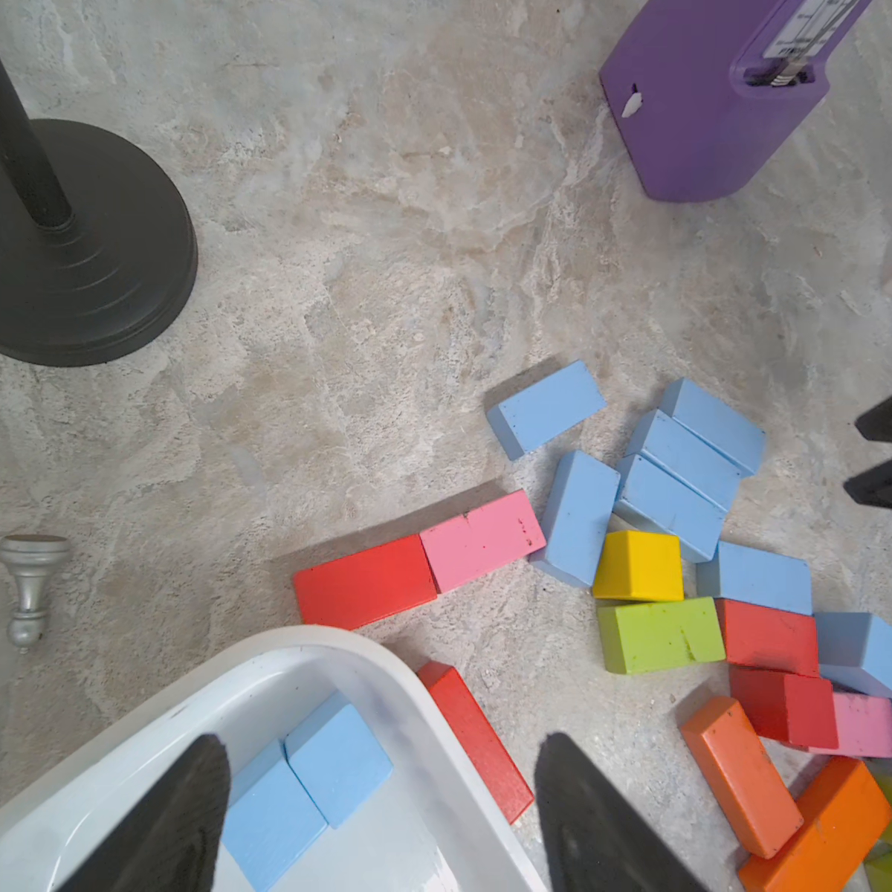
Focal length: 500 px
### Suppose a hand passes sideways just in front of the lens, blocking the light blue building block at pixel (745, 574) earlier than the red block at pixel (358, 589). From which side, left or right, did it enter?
right

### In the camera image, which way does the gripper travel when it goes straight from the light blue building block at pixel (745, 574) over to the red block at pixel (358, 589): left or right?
left

